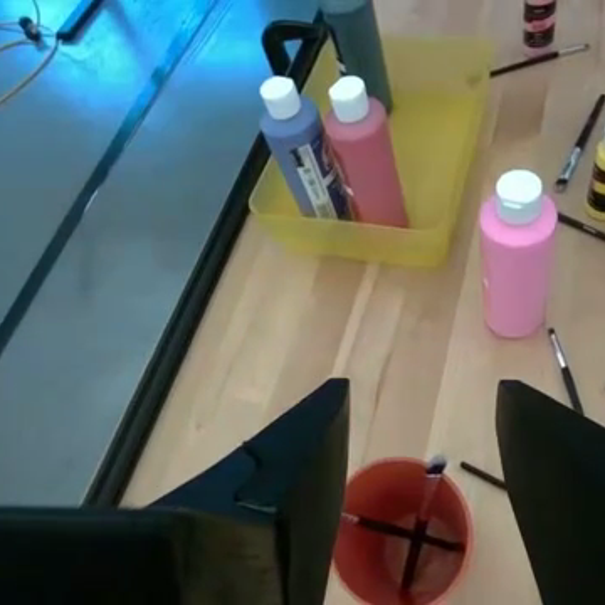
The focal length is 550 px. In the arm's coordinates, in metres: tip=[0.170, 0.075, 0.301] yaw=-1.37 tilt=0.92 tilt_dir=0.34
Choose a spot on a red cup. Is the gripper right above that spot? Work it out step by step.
Red cup: at (400, 536)
Going straight down, the gripper lands at: (465, 554)
Offset right in the picture ≈ -0.041 m
Offset up in the picture ≈ 0.018 m
Picture right, in the arm's axes = (cos(yaw), sin(yaw)) = (cos(-1.37), sin(-1.37)) = (0.199, -0.980)
Picture up, in the arm's axes = (-sin(yaw), cos(yaw)) = (0.980, 0.199)
Move = offset right × picture right + offset up × picture up = -0.041 × (0.199, -0.980) + 0.018 × (0.980, 0.199) = (0.009, 0.044) m
Goal = tip + move = (0.170, 0.075) + (0.009, 0.044) = (0.179, 0.119) m
Length of the move = √(0.009² + 0.044²) = 0.045 m
Lined up (within 0.02 m)? 0.045 ≥ 0.02, so no
